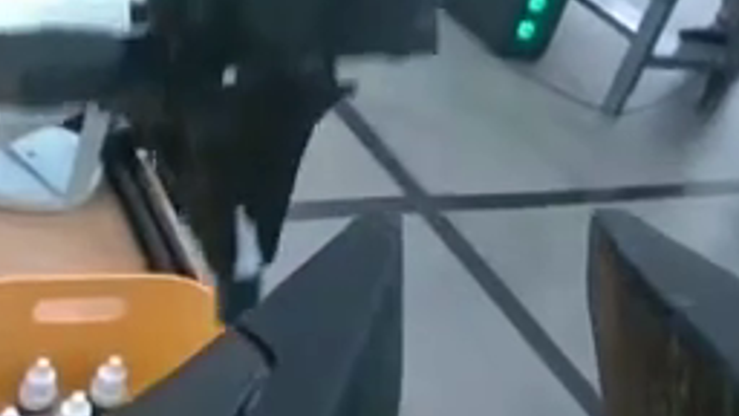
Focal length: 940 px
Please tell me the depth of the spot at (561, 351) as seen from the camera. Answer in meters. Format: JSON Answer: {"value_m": 2.109}
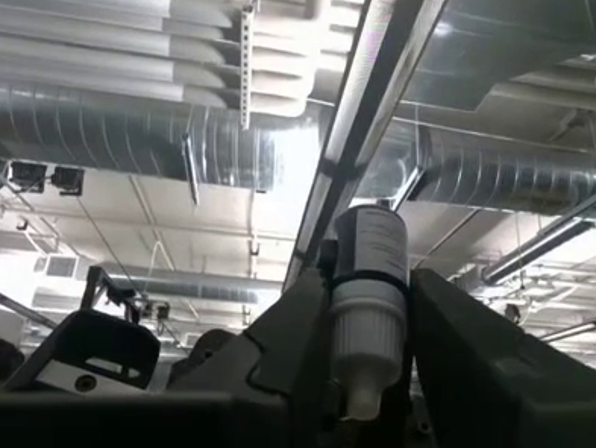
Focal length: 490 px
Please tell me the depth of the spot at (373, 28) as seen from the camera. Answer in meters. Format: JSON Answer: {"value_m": 1.338}
